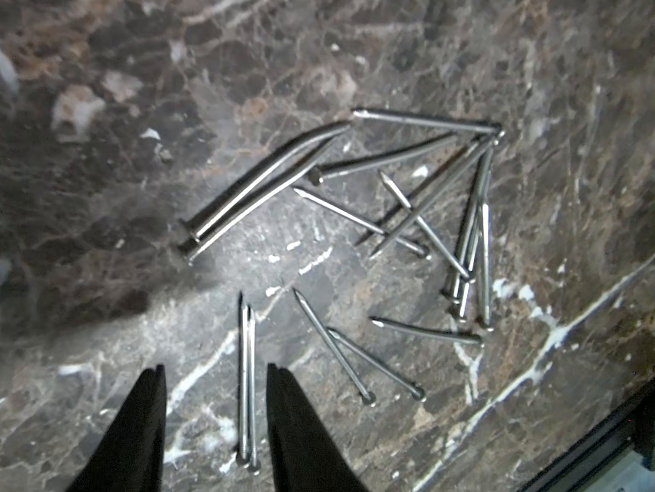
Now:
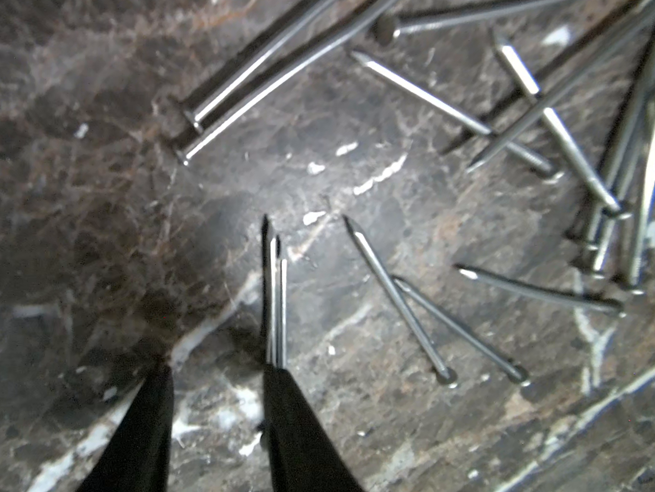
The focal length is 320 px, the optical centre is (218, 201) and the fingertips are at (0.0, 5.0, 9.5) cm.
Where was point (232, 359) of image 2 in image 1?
[215, 396]
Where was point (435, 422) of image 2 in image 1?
[364, 435]
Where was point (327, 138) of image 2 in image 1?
[281, 239]
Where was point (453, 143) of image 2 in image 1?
[361, 238]
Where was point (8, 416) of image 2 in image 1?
[45, 453]
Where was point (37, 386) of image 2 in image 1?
[69, 427]
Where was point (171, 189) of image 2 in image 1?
[177, 277]
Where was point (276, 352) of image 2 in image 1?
[247, 386]
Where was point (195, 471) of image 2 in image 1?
[186, 489]
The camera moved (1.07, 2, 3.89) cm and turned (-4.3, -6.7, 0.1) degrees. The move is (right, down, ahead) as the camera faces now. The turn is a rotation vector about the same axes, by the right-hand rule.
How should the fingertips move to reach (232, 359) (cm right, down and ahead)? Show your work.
Same point in image 1: (215, 396)
Lens distortion: small
With the camera's turn undone = (215, 396) rotated by (4.3, 6.7, -0.1) degrees = (252, 365)
Disparity in x = 252 - 232 = 20 px
Pixels from centre = 252 - 218 = 34 px
Depth = (focal length * move right - pixels from centre * move ahead) / disparity = (320 * 1.07 - 34 * 3.89) / 20 = (342.4 - 132.26) / 20 = 210.14 / 20 = 10.5 cm
Right of the camera: about 0.5 cm
Down from the camera: about 4.9 cm
Offset = (right, down, depth) - fingertips = (0.5, 4.9, 10.5) - (0.0, 5.0, 9.5) = (0.5, -0.1, 1.0) cm
Is that point where the fingertips would close? maybe
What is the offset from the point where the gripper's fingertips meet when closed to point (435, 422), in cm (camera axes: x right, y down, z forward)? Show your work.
Same point in image 1: (364, 435)
Lens distortion: small
With the camera's turn undone = (364, 435) rotated by (4.3, 6.7, -0.1) degrees = (403, 412)
Disparity in x = 403 - 435 = -32 px
Pixels from centre = 403 - 218 = 185 px
Depth = (focal length * move right - pixels from centre * move ahead) / disparity = (320 * 1.07 - 185 * 3.89) / (-32) = (342.4 - 719.65) / (-32) = -377.25 / (-32) = 11.8 cm
Right of the camera: about 8.1 cm
Down from the camera: about 7.7 cm
Offset = (right, down, depth) - fingertips = (8.1, 7.7, 11.8) - (0.0, 5.0, 9.5) = (8.1, 2.7, 2.3) cm
Is that point where the fingertips would close? no
